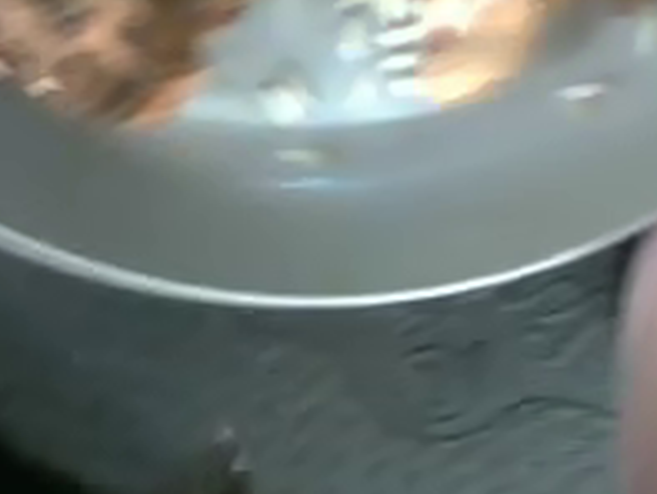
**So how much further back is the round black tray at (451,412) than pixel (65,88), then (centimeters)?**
4.0 centimetres

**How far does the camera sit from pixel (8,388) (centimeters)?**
19.1 centimetres

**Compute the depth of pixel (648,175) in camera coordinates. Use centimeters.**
14.6 centimetres

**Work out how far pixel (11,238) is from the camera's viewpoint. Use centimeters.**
15.7 centimetres

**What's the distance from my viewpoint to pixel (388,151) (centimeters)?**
15.9 centimetres

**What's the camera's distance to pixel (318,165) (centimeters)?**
16.1 centimetres

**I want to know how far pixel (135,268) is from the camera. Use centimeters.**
15.6 centimetres

